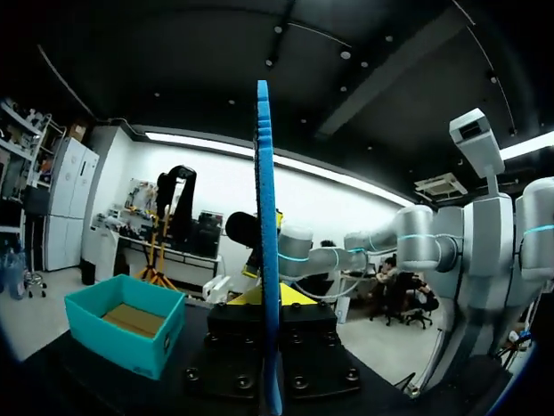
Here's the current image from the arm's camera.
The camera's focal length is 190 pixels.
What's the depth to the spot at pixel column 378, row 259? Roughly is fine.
141in.
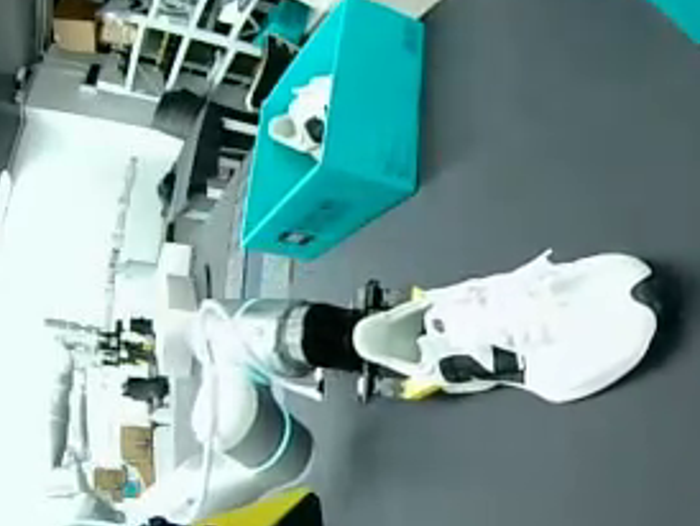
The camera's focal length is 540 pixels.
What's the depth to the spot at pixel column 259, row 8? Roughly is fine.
158in.
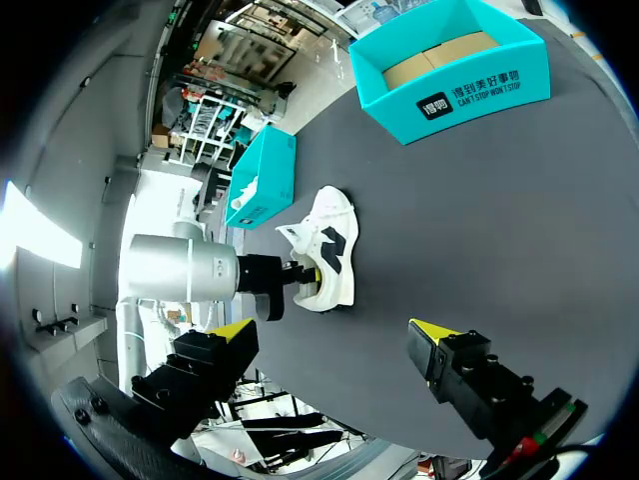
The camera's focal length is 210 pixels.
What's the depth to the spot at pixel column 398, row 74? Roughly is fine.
16in.
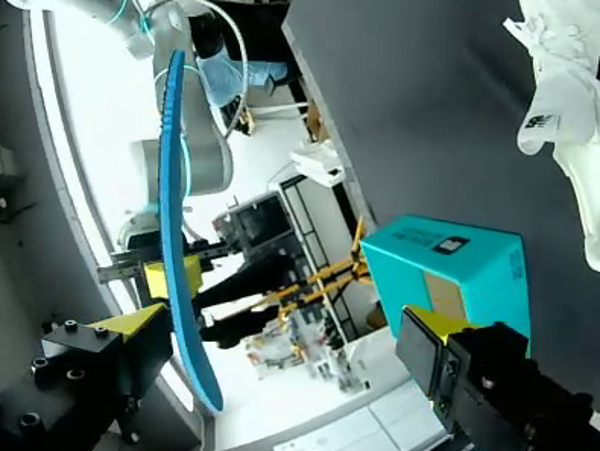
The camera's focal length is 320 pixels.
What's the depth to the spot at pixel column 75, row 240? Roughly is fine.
99in.
